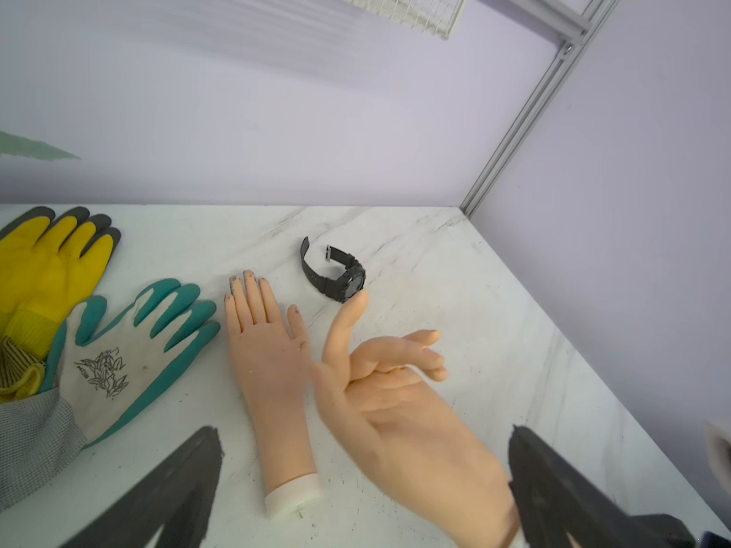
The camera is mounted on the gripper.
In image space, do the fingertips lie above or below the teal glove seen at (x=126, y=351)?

below

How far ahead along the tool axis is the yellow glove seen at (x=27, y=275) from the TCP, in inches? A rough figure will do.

8 in

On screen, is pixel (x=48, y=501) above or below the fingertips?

below

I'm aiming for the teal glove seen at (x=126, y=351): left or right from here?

left

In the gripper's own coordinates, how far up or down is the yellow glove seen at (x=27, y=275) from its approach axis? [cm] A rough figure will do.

6 cm down

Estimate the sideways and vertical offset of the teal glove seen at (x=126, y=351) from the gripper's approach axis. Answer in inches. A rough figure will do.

9 in left / 4 in down

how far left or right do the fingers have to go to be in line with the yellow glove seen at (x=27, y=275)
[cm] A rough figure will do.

34 cm left

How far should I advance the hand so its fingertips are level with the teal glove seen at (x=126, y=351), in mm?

171 mm

